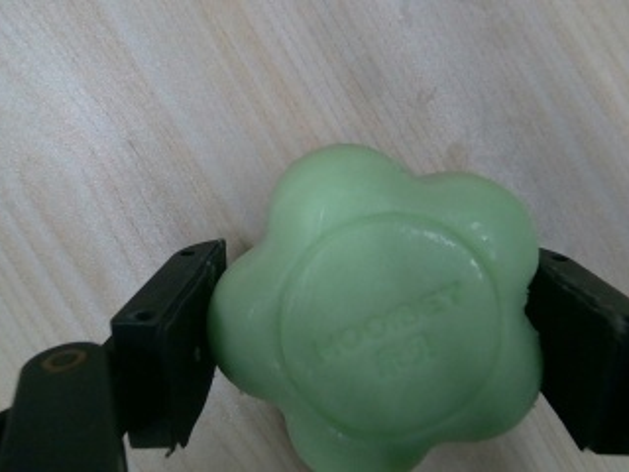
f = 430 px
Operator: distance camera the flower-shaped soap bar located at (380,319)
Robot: The depth is 6.5 centimeters.
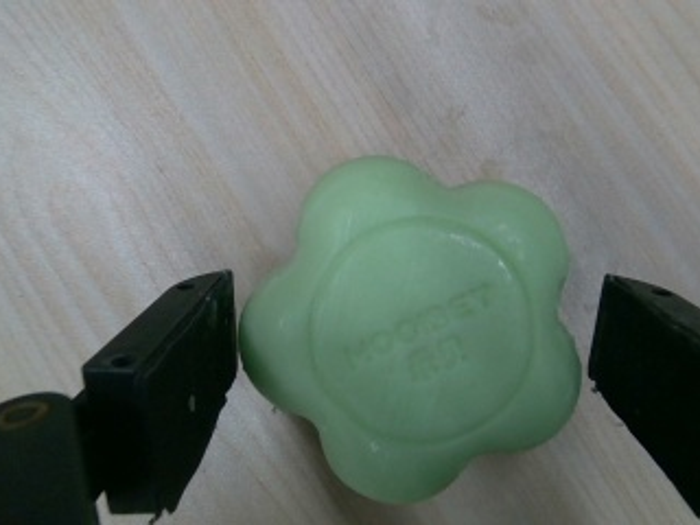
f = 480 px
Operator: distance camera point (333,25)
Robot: The depth is 11.6 centimeters.
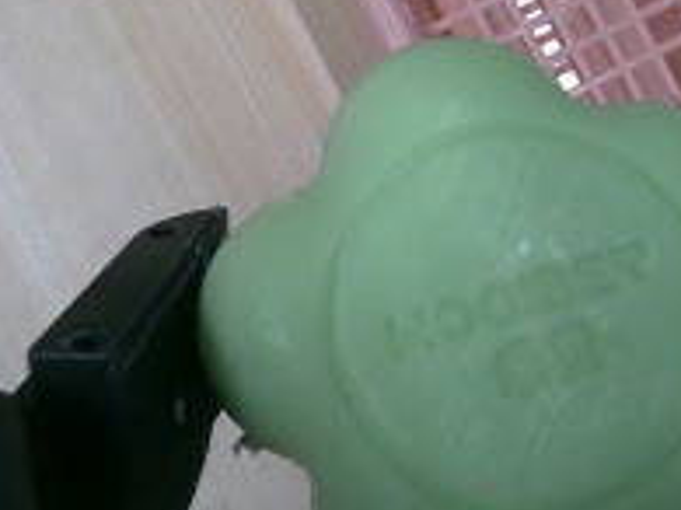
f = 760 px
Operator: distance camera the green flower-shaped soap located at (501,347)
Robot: The depth is 6.7 centimeters.
